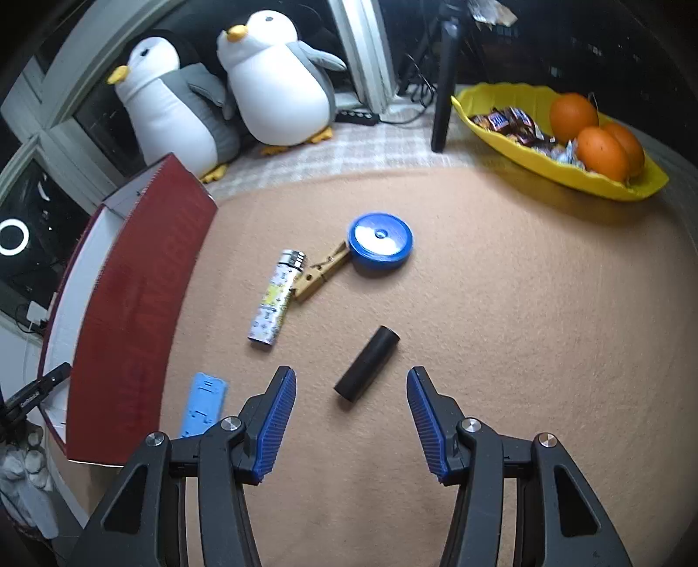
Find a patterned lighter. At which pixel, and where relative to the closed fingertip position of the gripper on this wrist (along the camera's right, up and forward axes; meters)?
(276, 300), offset (-0.058, 0.039, 0.074)

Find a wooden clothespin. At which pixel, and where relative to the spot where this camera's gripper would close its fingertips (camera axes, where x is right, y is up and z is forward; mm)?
(321, 273), offset (-23, 59, 74)

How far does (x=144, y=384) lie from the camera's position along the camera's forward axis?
186 millimetres

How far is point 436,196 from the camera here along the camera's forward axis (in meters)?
0.225

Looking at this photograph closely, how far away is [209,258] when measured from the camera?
262 millimetres

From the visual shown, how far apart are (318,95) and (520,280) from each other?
300mm

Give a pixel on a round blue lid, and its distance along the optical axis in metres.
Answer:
(380, 237), 0.198 metres

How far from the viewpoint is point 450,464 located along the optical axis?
2.47 inches

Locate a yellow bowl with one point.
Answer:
(523, 144)

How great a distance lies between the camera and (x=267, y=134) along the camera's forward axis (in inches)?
11.36

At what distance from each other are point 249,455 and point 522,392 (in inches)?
6.41

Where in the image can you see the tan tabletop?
[523,327]

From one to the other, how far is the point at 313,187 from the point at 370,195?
6.6 centimetres

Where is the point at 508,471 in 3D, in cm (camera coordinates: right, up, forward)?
(4.9, -5.2, 6.1)

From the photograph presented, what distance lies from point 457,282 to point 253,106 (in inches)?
12.09

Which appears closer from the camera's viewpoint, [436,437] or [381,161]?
[436,437]

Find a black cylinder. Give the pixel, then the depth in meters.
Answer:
[367, 369], 0.163 meters

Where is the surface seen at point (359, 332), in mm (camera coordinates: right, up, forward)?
(6, -20, 189)

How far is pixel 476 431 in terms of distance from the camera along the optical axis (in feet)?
0.232

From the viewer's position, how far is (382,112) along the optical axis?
31.3 cm

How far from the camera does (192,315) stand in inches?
9.24

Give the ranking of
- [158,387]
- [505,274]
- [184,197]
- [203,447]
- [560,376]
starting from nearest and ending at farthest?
1. [203,447]
2. [560,376]
3. [505,274]
4. [158,387]
5. [184,197]

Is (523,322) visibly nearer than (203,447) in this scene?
No
